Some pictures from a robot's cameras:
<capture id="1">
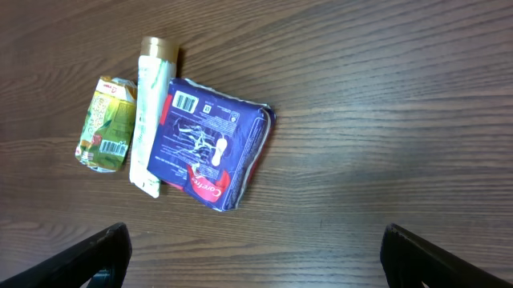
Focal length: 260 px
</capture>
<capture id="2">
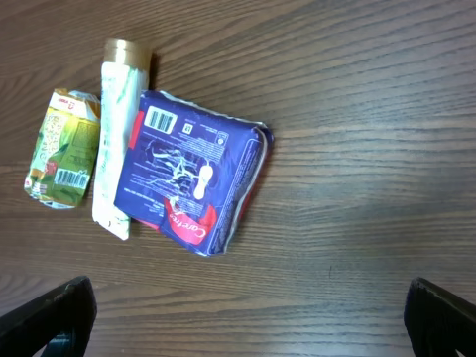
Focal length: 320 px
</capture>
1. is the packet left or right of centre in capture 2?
left
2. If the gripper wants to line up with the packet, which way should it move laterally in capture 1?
left
